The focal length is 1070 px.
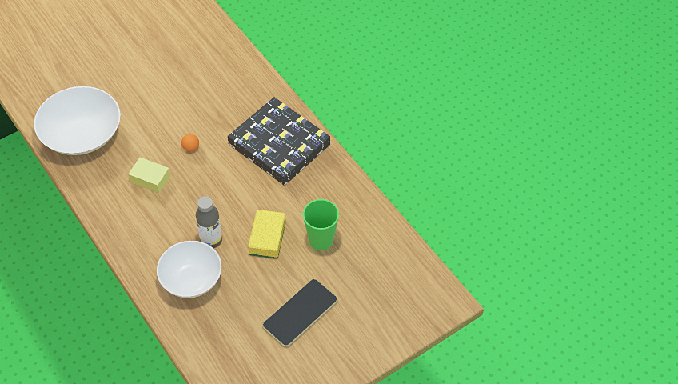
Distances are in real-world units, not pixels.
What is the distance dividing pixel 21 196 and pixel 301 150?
1.315 metres

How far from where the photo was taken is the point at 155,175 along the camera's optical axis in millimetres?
2333

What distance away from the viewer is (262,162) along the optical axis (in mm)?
2356

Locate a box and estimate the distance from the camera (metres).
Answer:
[279, 141], 2.386 metres

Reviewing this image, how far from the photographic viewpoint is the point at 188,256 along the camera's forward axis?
2234 mm

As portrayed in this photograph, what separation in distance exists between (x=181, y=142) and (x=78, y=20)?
49.4 cm

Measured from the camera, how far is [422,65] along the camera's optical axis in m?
3.639

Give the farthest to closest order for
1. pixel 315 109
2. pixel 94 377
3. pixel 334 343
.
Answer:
1. pixel 315 109
2. pixel 94 377
3. pixel 334 343

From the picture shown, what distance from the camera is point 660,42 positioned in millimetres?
3707

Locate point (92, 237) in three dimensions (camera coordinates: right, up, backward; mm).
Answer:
(-526, -96, -2277)

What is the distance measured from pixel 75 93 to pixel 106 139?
170mm

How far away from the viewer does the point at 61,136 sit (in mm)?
2424

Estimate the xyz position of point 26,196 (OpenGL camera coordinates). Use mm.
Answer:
(-970, -14, -3319)

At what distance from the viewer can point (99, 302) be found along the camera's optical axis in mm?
3108

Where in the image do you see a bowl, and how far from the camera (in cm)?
[189,269], 222.9 cm

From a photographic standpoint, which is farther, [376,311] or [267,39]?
[267,39]

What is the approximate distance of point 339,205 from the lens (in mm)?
2329

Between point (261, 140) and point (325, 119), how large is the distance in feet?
3.704

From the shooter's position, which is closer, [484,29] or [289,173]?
[289,173]
